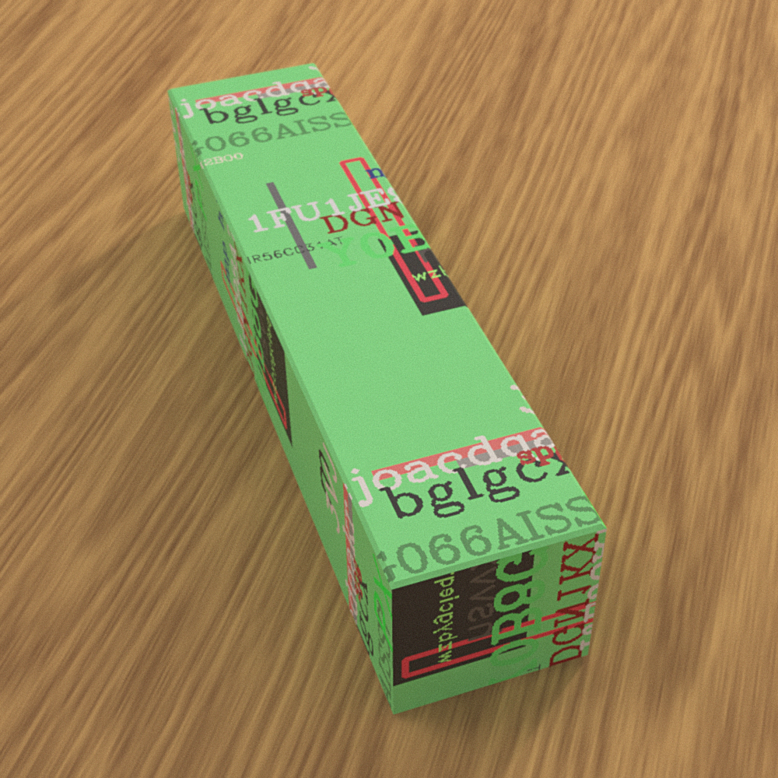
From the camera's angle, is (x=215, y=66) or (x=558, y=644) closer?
(x=558, y=644)

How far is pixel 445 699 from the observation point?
259 millimetres

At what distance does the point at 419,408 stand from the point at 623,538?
5.9 centimetres

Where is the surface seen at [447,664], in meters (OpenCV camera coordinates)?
(0.011, 0.052, 0.251)

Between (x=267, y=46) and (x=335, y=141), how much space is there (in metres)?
0.133

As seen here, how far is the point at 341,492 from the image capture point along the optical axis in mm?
253

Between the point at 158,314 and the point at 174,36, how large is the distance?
151 mm

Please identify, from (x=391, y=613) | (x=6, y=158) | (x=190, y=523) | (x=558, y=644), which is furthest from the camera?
(x=6, y=158)

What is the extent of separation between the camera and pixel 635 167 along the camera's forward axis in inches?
15.58

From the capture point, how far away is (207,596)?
279 millimetres

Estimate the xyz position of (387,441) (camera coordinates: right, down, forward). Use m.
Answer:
(0.000, 0.010, 0.256)

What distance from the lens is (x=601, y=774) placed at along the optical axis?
0.247 metres

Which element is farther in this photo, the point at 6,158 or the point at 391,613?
the point at 6,158

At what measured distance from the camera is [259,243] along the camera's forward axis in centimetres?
30.3

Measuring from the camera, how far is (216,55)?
0.448 metres

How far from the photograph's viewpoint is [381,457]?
0.253 meters

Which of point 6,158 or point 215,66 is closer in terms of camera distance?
point 6,158

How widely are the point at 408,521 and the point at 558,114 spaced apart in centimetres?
21.5

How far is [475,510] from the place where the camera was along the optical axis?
9.55 inches

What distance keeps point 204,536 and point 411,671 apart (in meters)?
0.065

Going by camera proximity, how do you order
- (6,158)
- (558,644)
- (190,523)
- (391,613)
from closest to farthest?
(391,613), (558,644), (190,523), (6,158)

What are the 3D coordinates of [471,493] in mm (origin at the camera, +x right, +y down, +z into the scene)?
(15, 19, 246)

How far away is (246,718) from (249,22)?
0.284 m
